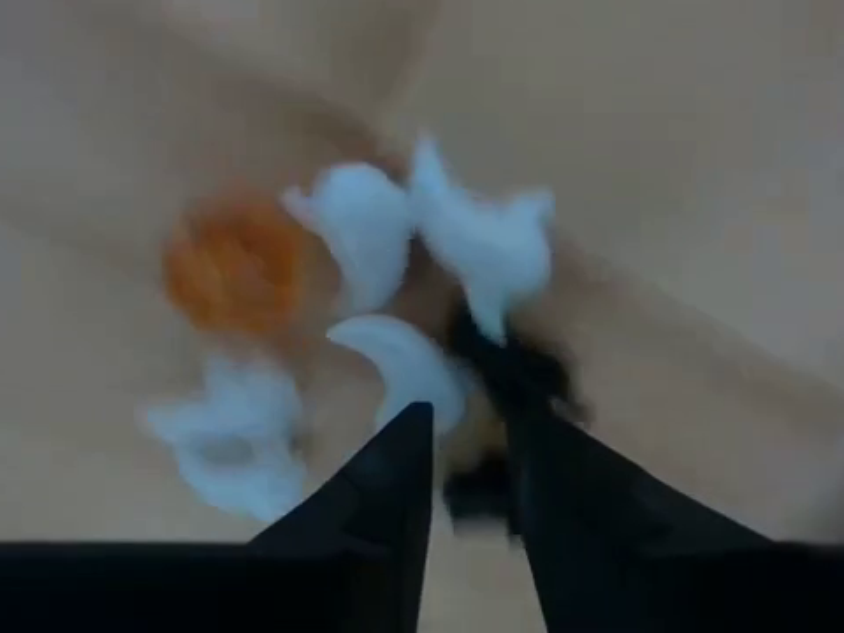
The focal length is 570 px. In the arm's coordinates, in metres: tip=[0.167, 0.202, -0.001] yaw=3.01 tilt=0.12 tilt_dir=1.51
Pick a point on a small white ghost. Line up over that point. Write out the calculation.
Small white ghost: pixel (482, 236)
Spot straight below the gripper: (475, 417)
Error right in the image ≈ -0.001 m
Error up in the image ≈ 0.036 m
Image right, in the arm's axes = (cos(yaw), sin(yaw)) = (cos(3.01), sin(3.01)) = (-0.991, 0.131)
Image up, in the arm's axes = (-sin(yaw), cos(yaw)) = (-0.131, -0.991)
Move = error right × image right + error up × image up = -0.001 × (-0.991, 0.131) + 0.036 × (-0.131, -0.991) = (-0.004, -0.036) m
New position = tip + move = (0.167, 0.202) + (-0.004, -0.036) = (0.163, 0.166) m
Distance to move = √((-0.004)² + (-0.036)²) = 0.036 m
Lined up to begin with (within 0.02 m)? 0.036 ≥ 0.02, so no
